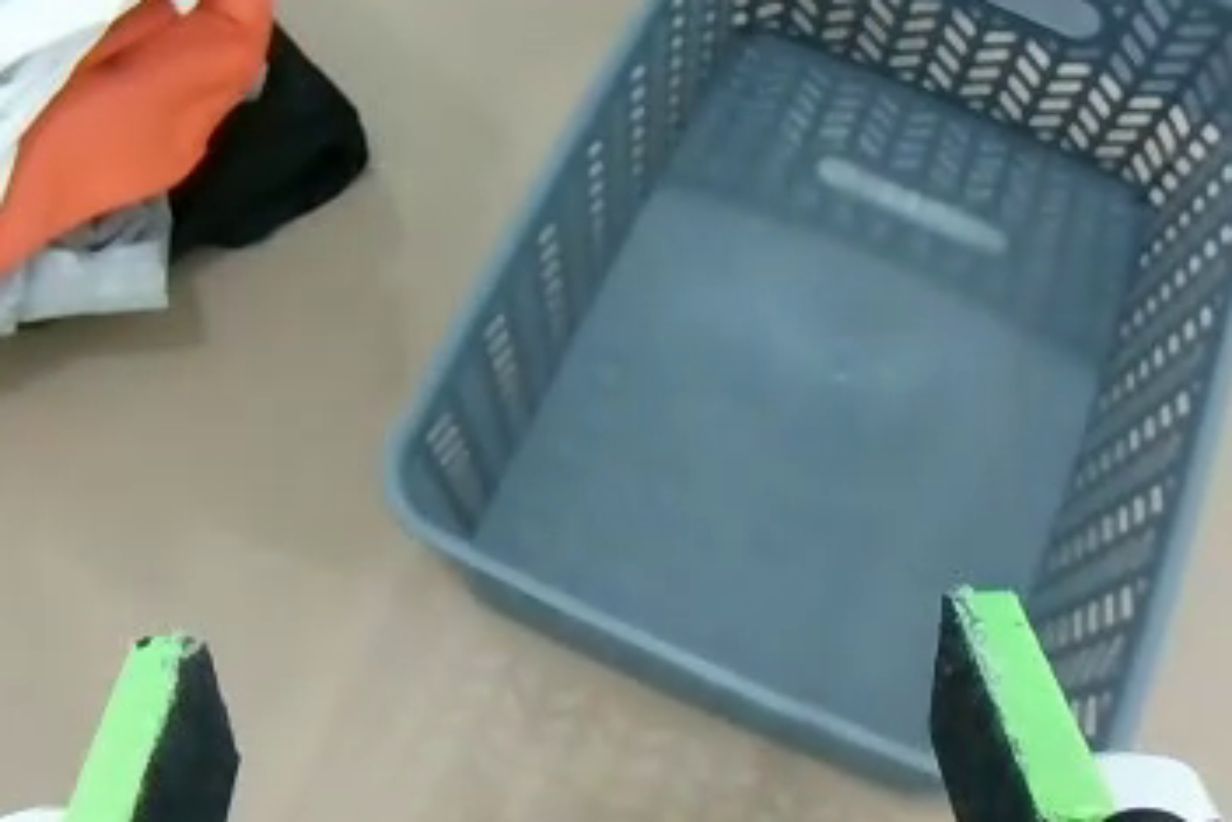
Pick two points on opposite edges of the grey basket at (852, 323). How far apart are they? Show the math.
True span ≈ 22.1 cm
Edge pixels: (561, 161), (1208, 455)
Span in pixels = √((1208 - 561)² + (455 - 161)²) = 711 px
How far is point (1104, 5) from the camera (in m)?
0.46
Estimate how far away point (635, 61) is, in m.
0.42
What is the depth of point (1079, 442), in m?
0.49
